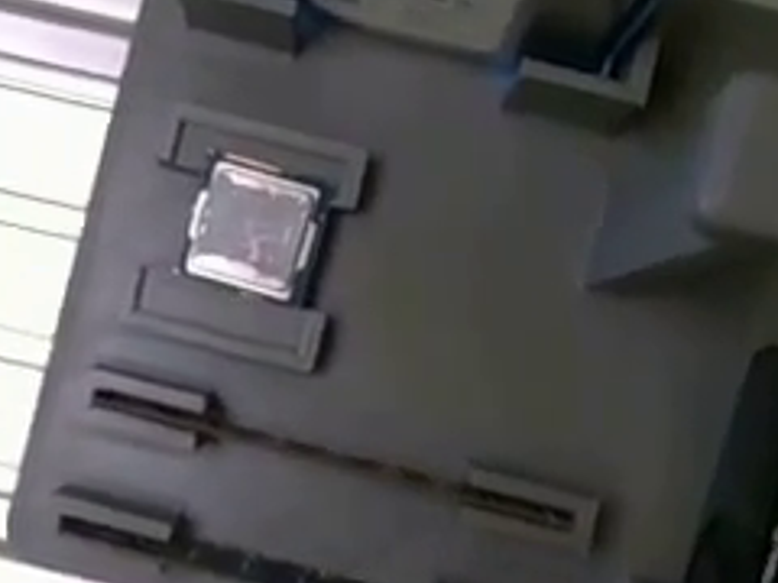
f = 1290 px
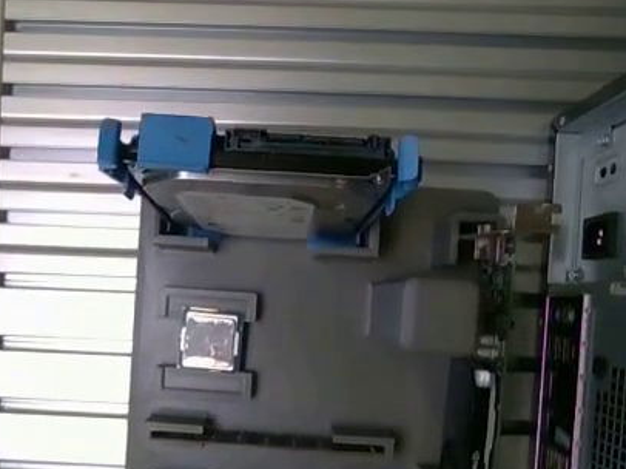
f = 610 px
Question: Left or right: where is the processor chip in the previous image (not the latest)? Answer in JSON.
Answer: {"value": "left"}

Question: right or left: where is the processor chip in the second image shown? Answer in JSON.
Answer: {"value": "left"}

